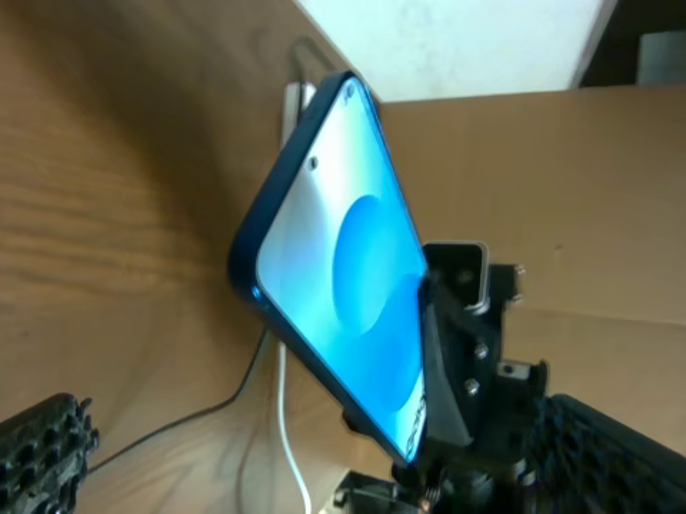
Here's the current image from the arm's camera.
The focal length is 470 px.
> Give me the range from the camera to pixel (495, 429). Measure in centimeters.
22.4 cm
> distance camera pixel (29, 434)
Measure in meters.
0.073 m
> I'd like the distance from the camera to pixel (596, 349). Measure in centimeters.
83.7 cm
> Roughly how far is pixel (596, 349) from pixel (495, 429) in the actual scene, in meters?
0.718 m
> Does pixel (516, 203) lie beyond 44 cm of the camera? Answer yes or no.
yes
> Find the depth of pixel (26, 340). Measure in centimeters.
27.1 cm
